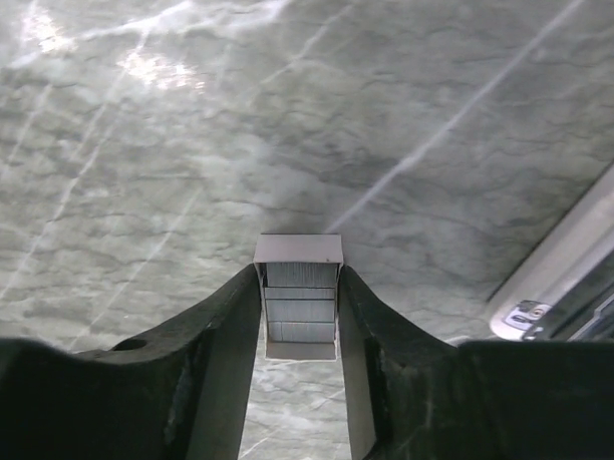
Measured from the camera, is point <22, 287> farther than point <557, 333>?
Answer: Yes.
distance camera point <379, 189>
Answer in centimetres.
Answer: About 13.0 centimeters.
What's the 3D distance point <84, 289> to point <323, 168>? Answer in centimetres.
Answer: About 11.0 centimeters.
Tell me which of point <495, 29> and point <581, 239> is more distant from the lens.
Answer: Point <581, 239>.
